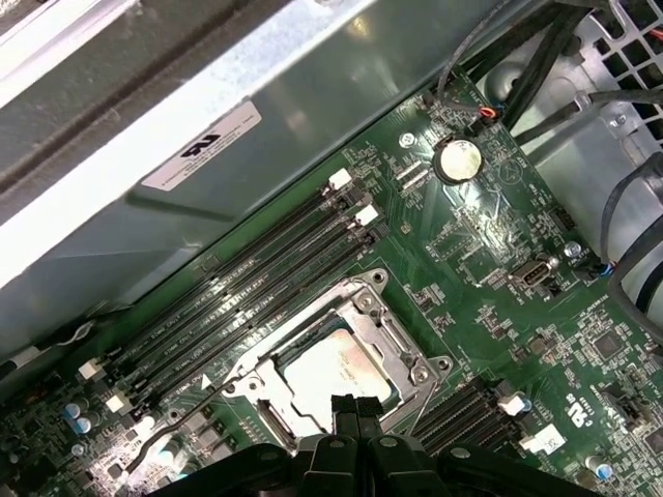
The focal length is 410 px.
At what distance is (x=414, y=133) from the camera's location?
20.4cm

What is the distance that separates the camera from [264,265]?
203mm

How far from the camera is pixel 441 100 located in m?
0.19

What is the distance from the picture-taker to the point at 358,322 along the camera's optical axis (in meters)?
0.20

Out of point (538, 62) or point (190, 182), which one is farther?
point (538, 62)

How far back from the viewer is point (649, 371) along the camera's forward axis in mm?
211

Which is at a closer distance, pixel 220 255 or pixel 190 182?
pixel 190 182

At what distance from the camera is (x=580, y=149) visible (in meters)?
0.22

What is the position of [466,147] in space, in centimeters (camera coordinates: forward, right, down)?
(19.9, 6.6, -5.2)

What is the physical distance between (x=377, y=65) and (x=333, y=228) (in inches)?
3.41

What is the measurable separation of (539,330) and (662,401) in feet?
0.25

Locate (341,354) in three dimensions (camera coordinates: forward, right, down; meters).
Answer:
(0.199, 0.005, 0.049)

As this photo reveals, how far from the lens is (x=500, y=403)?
19.5cm

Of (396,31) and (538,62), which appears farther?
(538,62)

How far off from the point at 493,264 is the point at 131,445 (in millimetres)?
208

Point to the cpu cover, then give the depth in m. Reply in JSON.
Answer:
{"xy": [385, 324], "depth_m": 0.201}

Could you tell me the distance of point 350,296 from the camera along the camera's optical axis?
0.20m

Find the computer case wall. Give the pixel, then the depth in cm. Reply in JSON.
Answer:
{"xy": [208, 124], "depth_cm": 5.7}

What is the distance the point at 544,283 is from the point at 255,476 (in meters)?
0.17
